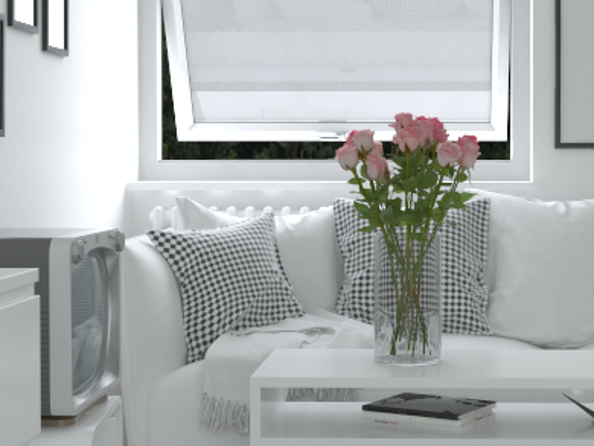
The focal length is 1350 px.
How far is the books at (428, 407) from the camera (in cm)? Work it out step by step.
Edge pixels: (362, 406), (493, 408)
Real size ≈ 31.4 cm
Size in pixels = √((493 − 362)² + (408 − 406)²) = 131 px
Depth = focal length × real size / size in pixels = 1350 × 31.4 / 131 = 323.6 cm
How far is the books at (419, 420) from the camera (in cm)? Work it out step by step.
Edge pixels: (361, 416), (491, 415)
Real size ≈ 31.1 cm
Size in pixels = √((491 − 361)² + (416 − 415)²) = 130 px
Depth = focal length × real size / size in pixels = 1350 × 31.1 / 130 = 323.0 cm
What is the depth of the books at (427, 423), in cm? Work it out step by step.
Edge pixels: (361, 421), (490, 420)
Real size ≈ 30.9 cm
Size in pixels = √((490 − 361)² + (421 − 420)²) = 129 px
Depth = focal length × real size / size in pixels = 1350 × 30.9 / 129 = 323.4 cm
